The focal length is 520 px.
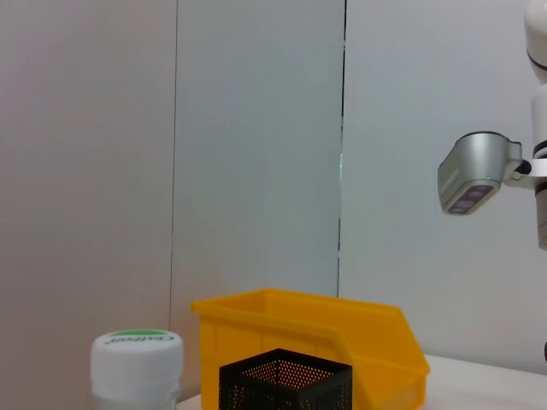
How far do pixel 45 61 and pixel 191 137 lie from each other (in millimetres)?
192

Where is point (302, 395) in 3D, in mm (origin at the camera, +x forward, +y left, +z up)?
(340, -23, -122)

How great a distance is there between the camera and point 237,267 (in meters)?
0.697

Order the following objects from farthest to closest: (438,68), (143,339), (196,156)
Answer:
(438,68), (196,156), (143,339)

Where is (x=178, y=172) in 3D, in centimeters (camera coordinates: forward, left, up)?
(60.8, 10.4, 4.0)

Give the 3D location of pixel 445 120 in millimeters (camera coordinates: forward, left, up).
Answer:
(833, -283, 137)

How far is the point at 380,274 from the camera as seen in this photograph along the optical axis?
0.883 metres

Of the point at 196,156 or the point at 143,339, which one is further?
the point at 196,156

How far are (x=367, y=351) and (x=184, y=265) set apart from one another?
0.232 metres

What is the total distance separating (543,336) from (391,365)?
1.070ft

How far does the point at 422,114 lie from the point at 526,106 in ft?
0.492

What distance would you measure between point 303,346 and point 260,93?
38.1 cm

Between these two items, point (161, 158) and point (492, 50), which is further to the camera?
point (492, 50)

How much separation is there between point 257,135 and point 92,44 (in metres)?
0.272

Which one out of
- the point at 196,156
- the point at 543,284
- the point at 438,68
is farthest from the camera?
the point at 438,68

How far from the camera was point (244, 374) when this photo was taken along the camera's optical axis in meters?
0.401

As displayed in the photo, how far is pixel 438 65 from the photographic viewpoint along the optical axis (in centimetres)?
84.1

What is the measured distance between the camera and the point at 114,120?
0.537 m

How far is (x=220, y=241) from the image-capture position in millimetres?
669

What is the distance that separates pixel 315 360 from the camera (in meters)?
0.410

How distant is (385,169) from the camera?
0.881 meters

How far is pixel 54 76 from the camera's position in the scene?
0.482 metres
